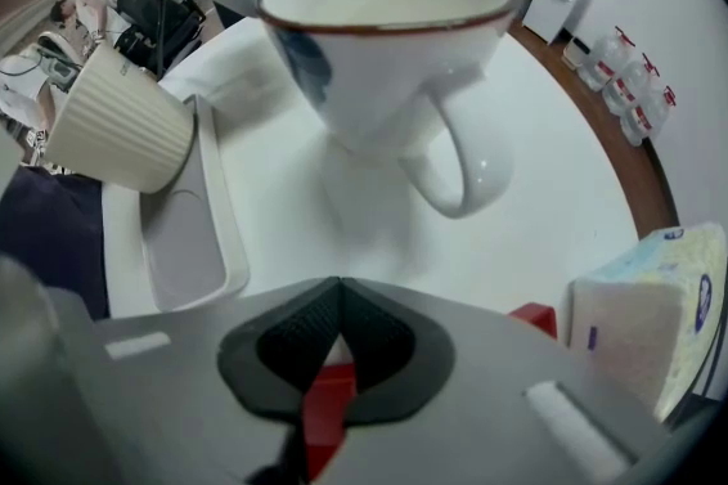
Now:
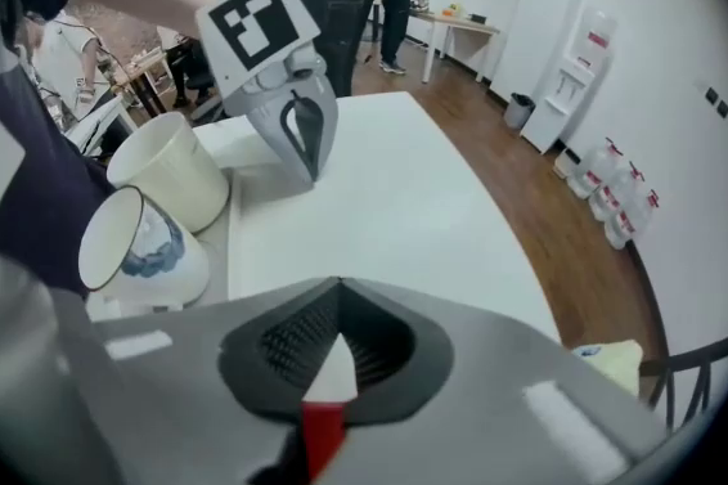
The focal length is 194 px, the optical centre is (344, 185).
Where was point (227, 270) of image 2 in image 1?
[211, 214]
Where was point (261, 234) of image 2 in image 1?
[246, 157]
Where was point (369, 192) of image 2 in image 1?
hidden
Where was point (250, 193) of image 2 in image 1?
[223, 117]
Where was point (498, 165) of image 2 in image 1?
hidden
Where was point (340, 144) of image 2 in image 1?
hidden
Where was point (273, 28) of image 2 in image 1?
moved
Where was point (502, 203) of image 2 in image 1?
hidden
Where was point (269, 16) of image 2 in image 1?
moved
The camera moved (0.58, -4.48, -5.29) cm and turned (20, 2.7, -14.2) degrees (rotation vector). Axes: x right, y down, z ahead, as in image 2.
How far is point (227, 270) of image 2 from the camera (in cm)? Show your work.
In image 1: (211, 214)
Lens distortion: too large to triangulate
Depth ≈ 15.7 cm
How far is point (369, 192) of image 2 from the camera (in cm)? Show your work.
In image 1: hidden, so can't triangulate
Depth ≈ 22.5 cm
